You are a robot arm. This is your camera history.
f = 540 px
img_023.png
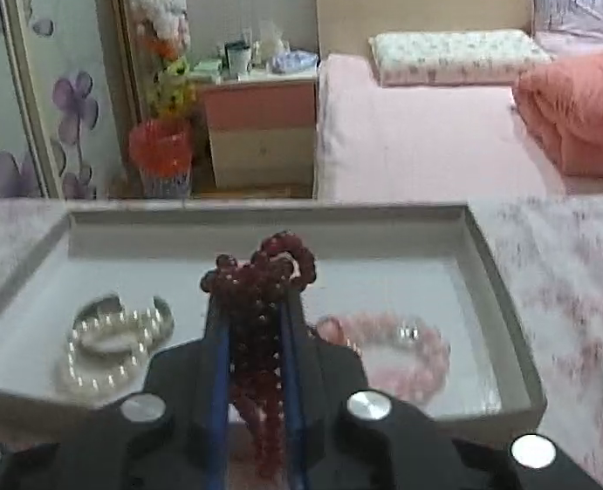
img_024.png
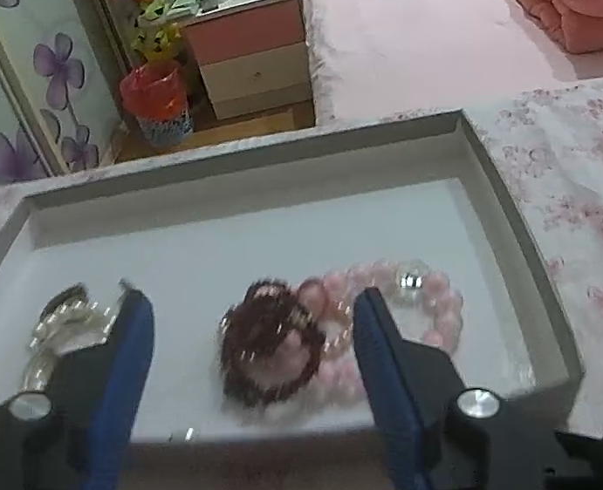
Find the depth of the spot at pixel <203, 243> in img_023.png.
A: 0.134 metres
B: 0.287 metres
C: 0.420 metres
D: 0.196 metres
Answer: C
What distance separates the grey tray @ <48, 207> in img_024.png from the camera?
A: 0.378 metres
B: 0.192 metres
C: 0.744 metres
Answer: A
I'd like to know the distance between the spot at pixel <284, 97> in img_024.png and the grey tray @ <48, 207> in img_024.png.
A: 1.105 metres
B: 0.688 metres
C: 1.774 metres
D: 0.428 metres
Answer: C
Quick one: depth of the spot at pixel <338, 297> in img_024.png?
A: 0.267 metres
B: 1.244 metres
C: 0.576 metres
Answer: A
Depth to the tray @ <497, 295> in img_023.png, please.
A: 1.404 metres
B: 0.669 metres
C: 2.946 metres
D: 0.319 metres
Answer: D
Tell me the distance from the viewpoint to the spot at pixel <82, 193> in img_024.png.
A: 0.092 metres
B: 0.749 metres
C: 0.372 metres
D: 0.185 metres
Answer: C
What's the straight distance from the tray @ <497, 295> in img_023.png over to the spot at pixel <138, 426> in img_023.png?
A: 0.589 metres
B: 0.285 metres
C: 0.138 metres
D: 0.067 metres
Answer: B
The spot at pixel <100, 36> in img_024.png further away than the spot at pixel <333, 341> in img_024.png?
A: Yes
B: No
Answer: A
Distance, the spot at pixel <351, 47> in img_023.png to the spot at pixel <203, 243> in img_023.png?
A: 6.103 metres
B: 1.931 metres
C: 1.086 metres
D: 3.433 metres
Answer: B
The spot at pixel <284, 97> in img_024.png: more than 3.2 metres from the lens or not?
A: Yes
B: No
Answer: B
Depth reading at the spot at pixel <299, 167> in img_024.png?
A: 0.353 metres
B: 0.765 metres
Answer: A
